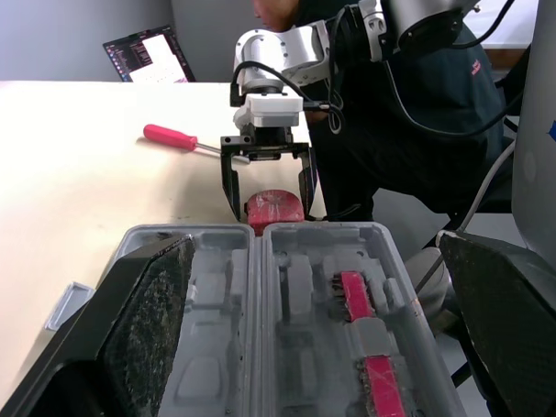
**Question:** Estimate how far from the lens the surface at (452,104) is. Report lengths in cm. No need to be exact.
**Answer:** 78

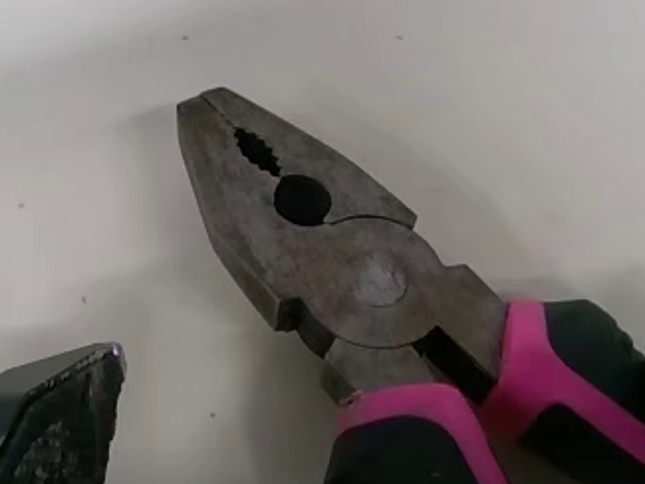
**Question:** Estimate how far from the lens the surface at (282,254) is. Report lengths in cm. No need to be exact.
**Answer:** 11

